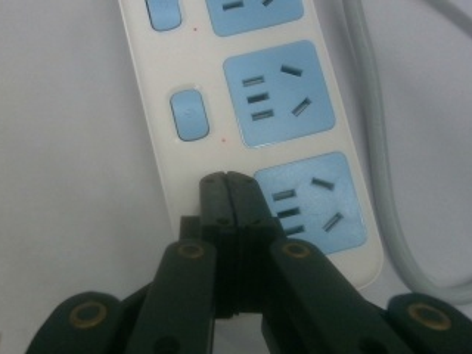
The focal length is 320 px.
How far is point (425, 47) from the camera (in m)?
0.144
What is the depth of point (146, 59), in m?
0.116
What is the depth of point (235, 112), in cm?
11.4
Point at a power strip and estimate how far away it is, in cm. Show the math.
Position in the image: (244, 109)
Endpoints: (158, 163), (346, 118)
Apparent size = √((346 − 158)² + (163 − 118)²) = 193 px
Real size ≈ 6.8 cm
Distance = focal length × real size / apparent size = 320 × 6.8 / 193 = 11.3 cm
